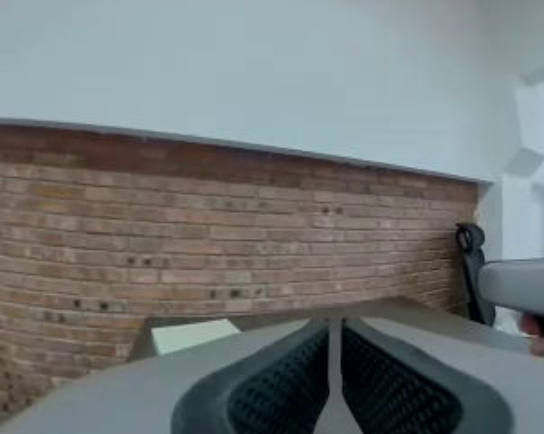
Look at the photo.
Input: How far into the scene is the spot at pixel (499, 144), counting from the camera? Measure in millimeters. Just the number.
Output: 1281
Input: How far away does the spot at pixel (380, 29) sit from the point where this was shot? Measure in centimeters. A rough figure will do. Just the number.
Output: 113
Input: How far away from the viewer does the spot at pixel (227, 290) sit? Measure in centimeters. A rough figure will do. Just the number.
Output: 111
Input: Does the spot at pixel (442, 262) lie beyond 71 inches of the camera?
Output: No
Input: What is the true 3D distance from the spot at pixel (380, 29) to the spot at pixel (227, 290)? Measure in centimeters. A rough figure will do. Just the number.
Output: 147
